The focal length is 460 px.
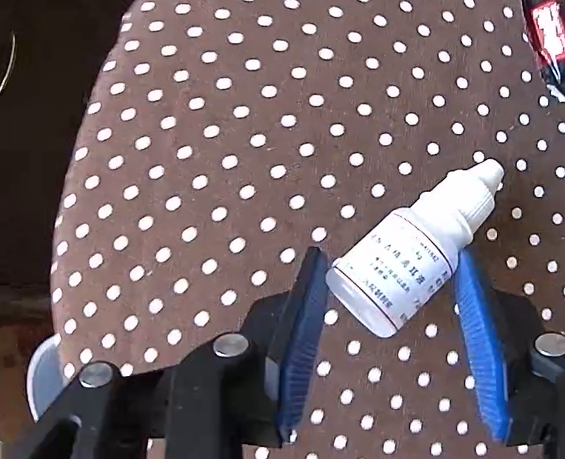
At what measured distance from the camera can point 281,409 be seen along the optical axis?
0.074 metres

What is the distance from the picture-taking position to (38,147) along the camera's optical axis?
1.987 ft

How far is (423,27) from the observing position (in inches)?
5.81

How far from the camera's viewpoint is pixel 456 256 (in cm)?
11.6

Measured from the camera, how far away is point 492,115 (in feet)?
0.470

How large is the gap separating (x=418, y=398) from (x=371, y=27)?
0.130 m

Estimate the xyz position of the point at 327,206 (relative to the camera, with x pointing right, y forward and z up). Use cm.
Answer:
(1.4, 14.6, 0.8)

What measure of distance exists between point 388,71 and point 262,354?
108mm

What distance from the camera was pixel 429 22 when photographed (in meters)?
0.147

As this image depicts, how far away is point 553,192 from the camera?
14.0 centimetres

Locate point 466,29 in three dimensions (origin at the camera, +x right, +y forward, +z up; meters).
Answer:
(0.066, 0.146, 0.073)

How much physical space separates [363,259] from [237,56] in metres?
0.086

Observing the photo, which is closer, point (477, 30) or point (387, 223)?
point (387, 223)

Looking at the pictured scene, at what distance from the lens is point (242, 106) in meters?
0.150

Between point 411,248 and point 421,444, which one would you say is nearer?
point 411,248

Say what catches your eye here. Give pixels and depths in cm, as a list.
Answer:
- small white dropper bottle (412, 252): 11.2 cm
- round table (257, 45): 15.1 cm

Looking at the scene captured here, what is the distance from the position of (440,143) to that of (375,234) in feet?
0.157
